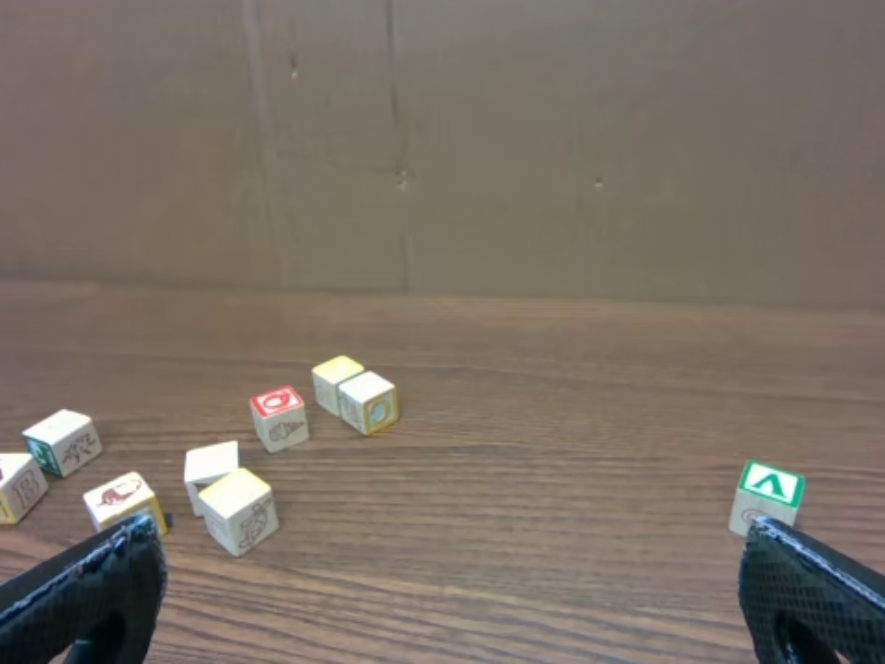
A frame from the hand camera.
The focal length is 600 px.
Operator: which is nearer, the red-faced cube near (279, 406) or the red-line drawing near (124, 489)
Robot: The red-line drawing.
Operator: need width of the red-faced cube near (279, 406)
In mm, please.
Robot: Looks like 34 millimeters.
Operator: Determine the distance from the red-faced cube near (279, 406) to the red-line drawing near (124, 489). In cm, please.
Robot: About 10.5 centimeters.
